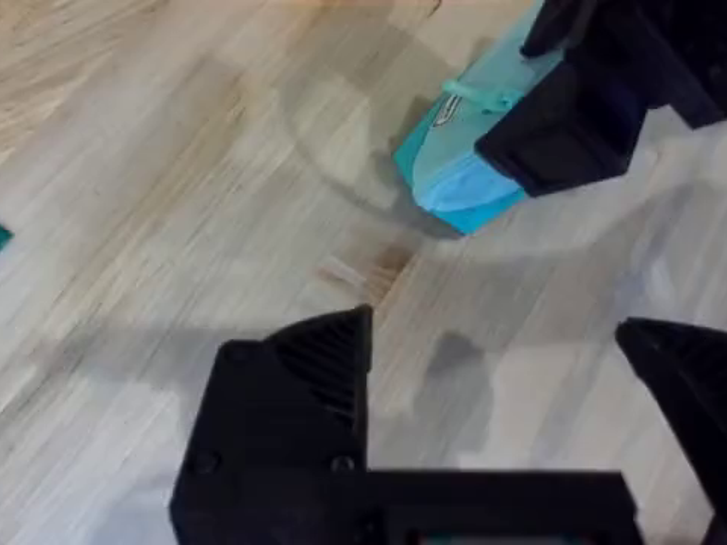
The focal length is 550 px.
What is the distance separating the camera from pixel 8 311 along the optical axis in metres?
0.306

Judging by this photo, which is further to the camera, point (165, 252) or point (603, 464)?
point (603, 464)

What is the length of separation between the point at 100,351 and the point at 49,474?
0.224 feet

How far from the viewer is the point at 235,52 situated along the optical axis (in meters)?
0.365

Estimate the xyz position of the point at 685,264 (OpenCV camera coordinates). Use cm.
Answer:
(24.9, -0.6, 42.3)

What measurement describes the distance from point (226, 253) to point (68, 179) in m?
0.099

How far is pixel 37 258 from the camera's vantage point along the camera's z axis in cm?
31.4

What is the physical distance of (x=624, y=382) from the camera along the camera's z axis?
39.0cm

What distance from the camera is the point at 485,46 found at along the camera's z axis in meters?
0.414

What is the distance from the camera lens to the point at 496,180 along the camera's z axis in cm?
34.3

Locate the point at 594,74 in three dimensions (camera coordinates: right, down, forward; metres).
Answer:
(0.090, -0.077, 0.213)

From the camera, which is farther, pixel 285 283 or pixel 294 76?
pixel 294 76

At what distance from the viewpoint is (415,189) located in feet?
1.145

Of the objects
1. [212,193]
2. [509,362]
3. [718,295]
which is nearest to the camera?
[212,193]

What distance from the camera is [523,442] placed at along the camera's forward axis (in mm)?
364

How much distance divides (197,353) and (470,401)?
17.5cm

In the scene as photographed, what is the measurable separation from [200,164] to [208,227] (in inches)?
1.61

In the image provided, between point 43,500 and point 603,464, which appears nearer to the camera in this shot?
point 43,500

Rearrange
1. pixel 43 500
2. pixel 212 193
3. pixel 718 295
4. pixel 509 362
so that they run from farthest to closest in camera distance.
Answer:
pixel 718 295 → pixel 509 362 → pixel 212 193 → pixel 43 500

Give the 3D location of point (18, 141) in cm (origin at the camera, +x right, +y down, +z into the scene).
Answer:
(-19.9, -7.6, 32.3)

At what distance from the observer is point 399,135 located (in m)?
0.383

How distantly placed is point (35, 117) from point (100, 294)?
0.112 meters

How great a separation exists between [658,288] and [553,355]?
0.105 m
